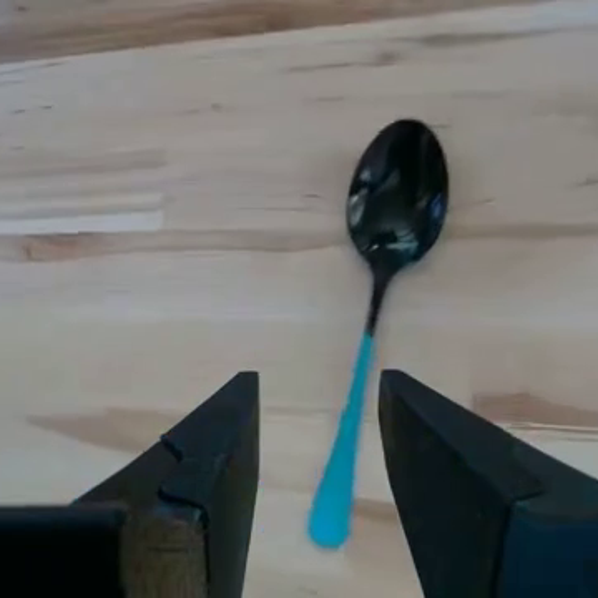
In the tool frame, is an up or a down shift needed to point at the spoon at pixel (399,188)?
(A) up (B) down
(A)
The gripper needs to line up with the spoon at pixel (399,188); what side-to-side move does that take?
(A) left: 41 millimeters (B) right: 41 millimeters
(B)
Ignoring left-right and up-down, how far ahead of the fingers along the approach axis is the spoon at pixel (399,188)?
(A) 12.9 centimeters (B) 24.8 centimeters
(A)
